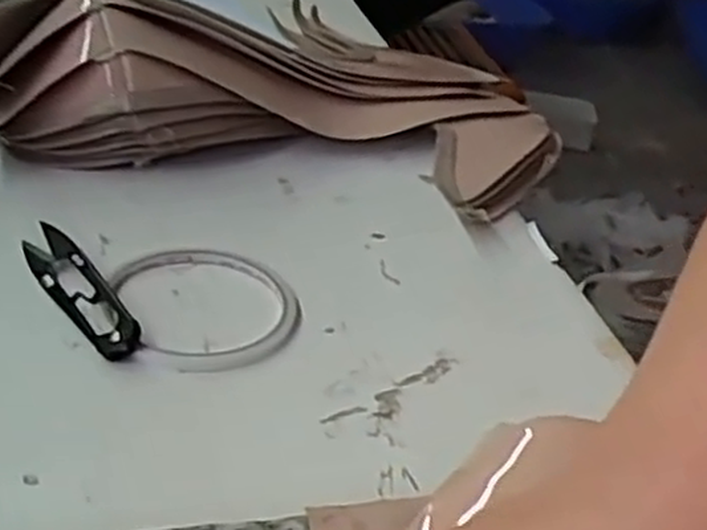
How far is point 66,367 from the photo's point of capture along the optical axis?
37.7cm

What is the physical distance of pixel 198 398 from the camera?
37.2 cm

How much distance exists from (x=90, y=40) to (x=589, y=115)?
215.4 cm

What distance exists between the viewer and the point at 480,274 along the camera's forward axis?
467 millimetres

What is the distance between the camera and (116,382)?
14.70 inches

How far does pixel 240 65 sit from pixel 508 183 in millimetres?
163

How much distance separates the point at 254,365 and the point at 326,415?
0.037 m

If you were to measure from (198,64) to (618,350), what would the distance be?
262 millimetres

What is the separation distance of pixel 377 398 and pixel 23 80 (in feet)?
0.802

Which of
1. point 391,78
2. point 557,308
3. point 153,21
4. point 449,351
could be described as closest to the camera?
point 449,351

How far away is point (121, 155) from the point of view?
49.9 centimetres

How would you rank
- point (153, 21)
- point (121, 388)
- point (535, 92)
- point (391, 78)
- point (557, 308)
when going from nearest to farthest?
point (121, 388), point (557, 308), point (153, 21), point (391, 78), point (535, 92)

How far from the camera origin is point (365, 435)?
0.363m

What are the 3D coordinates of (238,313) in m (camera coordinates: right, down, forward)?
(-0.051, 0.021, 0.420)

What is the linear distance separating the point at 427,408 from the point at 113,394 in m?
0.124

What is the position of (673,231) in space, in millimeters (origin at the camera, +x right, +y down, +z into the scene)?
(638, -68, 1905)

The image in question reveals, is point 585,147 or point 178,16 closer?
point 178,16

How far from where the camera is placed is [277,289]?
0.436 metres

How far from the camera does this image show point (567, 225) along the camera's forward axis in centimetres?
189.9

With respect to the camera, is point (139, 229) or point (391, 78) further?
point (391, 78)

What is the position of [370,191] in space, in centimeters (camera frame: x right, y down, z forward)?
(1.0, -4.1, 53.1)

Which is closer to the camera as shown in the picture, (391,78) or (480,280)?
(480,280)

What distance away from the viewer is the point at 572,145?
7.771 ft
